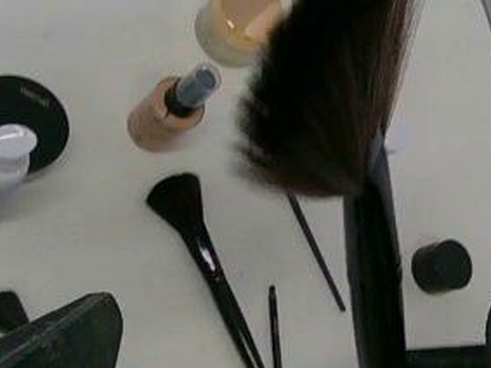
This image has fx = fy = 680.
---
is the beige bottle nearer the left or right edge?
left
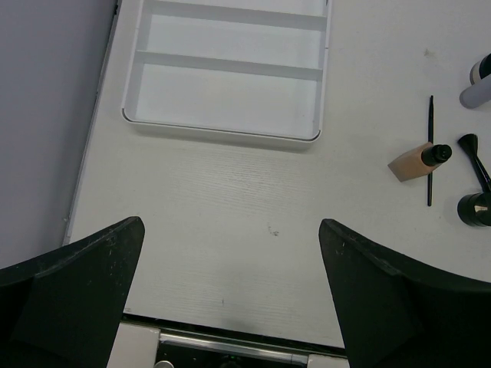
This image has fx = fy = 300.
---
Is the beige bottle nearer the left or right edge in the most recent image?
right
